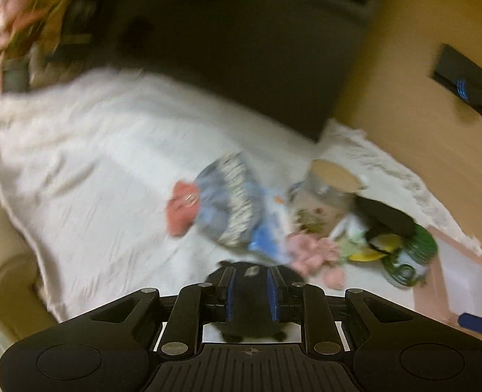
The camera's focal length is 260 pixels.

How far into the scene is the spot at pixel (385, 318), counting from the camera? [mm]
69 mm

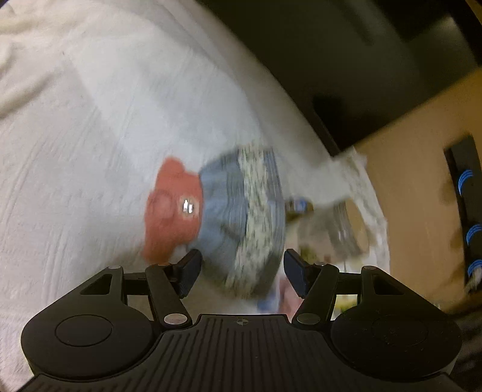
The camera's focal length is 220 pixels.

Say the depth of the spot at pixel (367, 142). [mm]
404 mm

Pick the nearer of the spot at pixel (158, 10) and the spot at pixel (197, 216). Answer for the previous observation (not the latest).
the spot at pixel (197, 216)

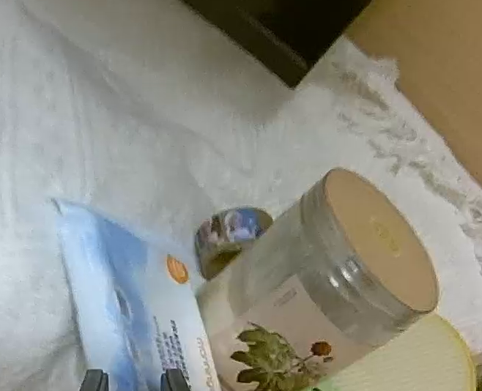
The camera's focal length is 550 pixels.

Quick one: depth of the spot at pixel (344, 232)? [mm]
204 mm

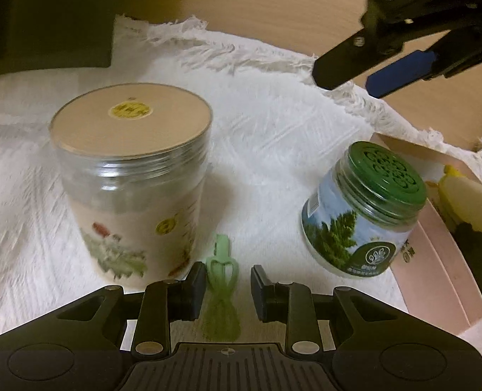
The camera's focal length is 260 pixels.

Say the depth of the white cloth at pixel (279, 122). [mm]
266 mm

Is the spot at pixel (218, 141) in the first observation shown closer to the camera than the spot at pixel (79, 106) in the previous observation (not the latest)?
no

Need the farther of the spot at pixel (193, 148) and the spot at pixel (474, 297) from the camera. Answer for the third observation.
the spot at pixel (474, 297)

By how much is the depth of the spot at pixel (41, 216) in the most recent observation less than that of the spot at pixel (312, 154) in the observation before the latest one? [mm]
237 mm

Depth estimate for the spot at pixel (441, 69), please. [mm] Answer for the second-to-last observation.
428 mm

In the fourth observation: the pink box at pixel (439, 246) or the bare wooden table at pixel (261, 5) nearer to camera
the pink box

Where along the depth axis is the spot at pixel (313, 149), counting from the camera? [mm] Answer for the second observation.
363 mm

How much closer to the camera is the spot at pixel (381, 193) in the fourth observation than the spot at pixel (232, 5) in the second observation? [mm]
105 mm

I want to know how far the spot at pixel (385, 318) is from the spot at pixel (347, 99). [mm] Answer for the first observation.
515 mm

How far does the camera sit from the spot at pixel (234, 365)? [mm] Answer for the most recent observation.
52 mm

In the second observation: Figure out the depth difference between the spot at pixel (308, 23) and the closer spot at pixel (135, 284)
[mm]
146 mm

